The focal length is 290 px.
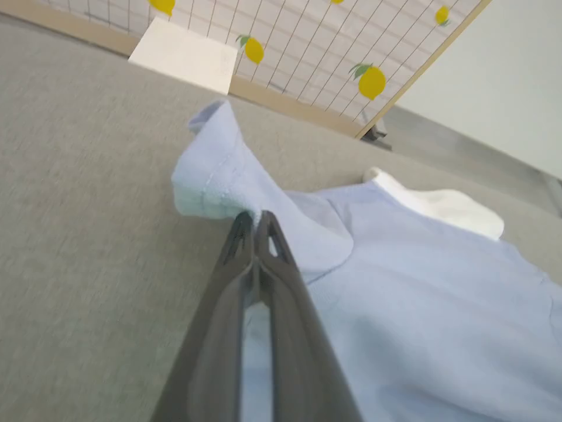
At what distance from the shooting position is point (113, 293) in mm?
158

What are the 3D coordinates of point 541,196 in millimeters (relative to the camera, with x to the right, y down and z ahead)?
(1233, -72, 1460)

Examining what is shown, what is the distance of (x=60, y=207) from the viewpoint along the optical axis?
6.56 inches

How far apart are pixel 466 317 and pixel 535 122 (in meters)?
1.313

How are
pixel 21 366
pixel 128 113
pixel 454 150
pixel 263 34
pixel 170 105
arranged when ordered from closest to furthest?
pixel 21 366, pixel 128 113, pixel 170 105, pixel 263 34, pixel 454 150

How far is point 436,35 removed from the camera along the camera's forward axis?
0.695 metres

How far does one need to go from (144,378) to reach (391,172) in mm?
322

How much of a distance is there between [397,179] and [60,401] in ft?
1.175

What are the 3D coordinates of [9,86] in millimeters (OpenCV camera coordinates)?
(-214, -98, 192)

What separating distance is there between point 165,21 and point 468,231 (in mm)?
754

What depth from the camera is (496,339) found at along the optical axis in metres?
0.242

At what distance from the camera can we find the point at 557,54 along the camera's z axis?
0.928m

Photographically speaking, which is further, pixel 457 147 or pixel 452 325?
pixel 457 147

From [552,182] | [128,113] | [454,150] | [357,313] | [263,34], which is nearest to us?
[357,313]

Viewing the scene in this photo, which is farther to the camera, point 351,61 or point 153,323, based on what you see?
point 351,61

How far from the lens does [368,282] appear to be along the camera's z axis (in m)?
0.225

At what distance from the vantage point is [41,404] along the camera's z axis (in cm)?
12.4

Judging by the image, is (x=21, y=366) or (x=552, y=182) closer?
(x=21, y=366)

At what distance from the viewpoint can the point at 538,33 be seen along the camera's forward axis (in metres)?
0.872

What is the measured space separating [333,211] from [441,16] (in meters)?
0.675

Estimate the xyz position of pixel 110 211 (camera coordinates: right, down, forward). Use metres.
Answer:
(-0.114, 0.000, 0.179)

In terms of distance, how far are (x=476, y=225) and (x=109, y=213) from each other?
1.164 ft

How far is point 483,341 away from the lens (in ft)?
0.775
